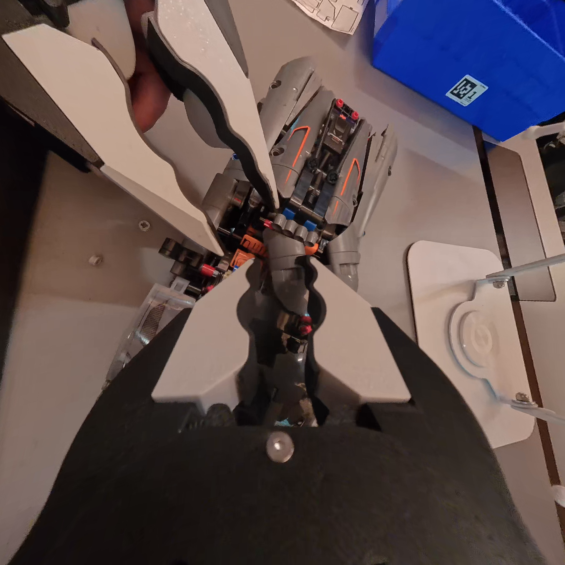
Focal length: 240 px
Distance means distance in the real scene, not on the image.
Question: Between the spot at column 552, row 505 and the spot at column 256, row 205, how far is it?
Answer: 460 mm

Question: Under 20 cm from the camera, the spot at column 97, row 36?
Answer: yes

